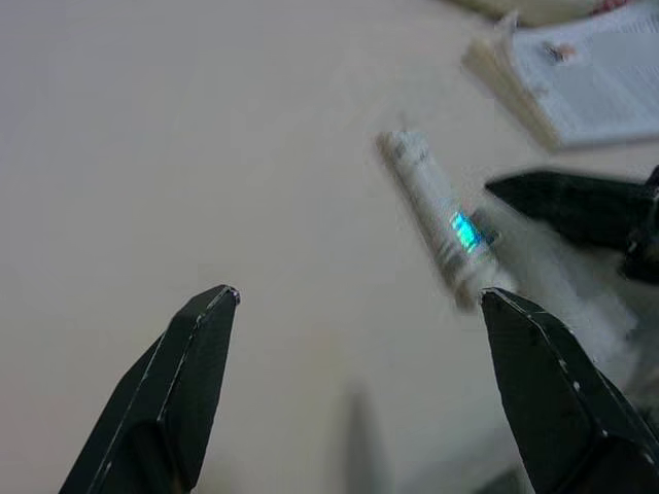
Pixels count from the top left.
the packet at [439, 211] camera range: 28 cm
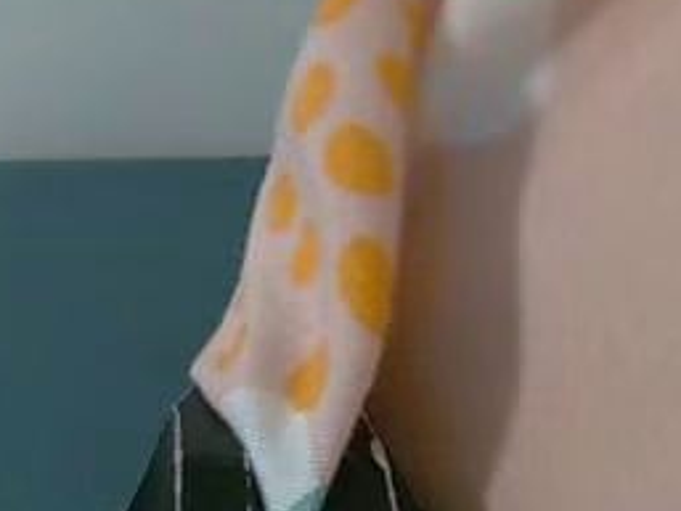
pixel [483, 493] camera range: 9 cm
